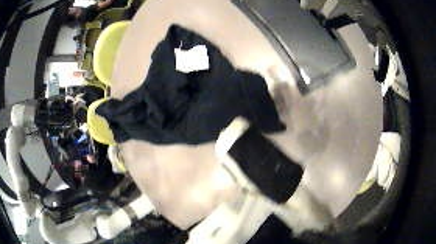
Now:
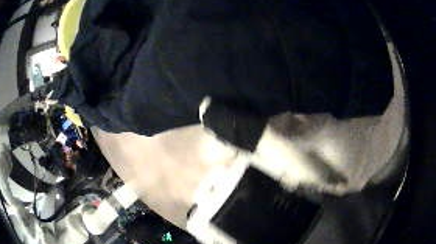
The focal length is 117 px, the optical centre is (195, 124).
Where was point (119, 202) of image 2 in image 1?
[134, 212]
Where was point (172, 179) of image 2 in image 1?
[197, 179]
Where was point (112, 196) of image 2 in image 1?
[128, 205]
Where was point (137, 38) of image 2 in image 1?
[192, 97]
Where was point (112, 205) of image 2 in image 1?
[127, 213]
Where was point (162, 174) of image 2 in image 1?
[190, 177]
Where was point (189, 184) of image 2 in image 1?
[209, 181]
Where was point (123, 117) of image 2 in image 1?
[181, 135]
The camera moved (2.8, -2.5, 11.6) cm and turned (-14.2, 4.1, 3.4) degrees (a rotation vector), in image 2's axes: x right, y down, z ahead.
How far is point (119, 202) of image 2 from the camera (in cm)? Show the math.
In image 1: (134, 212)
Lens distortion: too large to triangulate
Estimated depth ≈ 39.1 cm
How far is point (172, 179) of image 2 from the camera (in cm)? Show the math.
In image 1: (197, 179)
Lens distortion: small
With the camera's turn undone = (197, 179) rotated by (14.2, -4.1, -3.4) degrees = (191, 147)
Disparity in y = 147 - 179 = -32 px
Pixels from centre = 147 - 124 = 23 px
Depth = (focal length * move down - pixels from centre * move ahead) / disparity = (117 * (-2.5) - 23 * 11.6) / (-32) = (-292.5 - 266.8) / (-32) = -559.3 / (-32) = 17.5 cm
